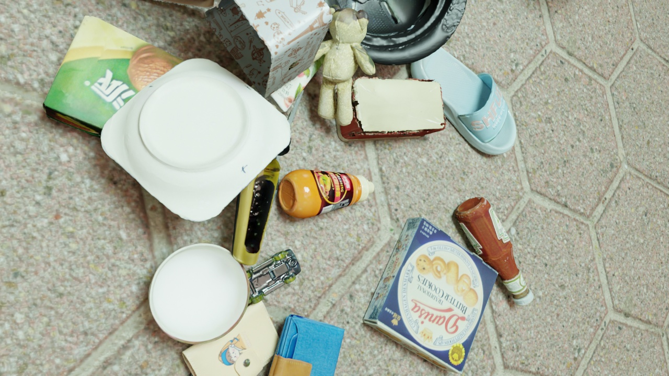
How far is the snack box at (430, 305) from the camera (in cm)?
75.0
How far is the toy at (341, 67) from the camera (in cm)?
64.1
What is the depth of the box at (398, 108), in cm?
73.0
